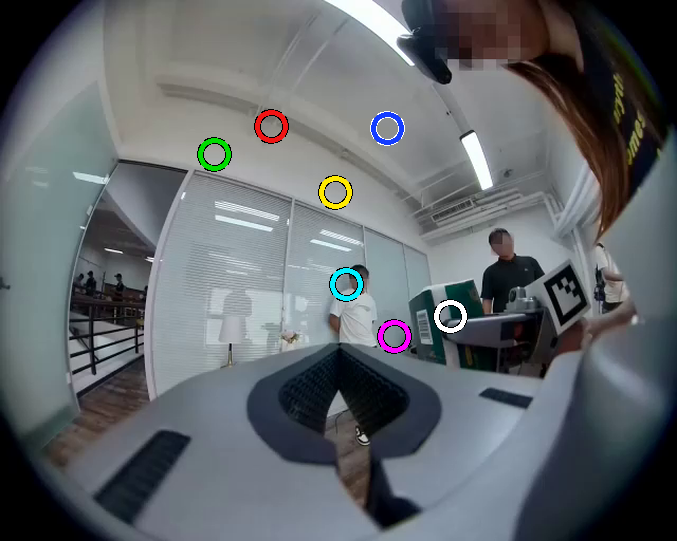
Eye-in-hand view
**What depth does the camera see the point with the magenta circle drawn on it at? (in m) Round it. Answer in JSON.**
{"result_m": 2.2}

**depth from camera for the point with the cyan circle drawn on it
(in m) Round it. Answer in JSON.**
{"result_m": 1.9}

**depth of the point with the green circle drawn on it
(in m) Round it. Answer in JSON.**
{"result_m": 1.1}

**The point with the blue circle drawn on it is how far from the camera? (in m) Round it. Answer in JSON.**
{"result_m": 1.8}

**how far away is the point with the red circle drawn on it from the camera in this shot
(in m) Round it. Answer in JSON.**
{"result_m": 1.6}

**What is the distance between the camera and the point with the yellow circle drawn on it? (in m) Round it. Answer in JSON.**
{"result_m": 2.1}

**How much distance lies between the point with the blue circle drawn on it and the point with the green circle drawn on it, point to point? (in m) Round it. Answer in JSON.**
{"result_m": 2.2}

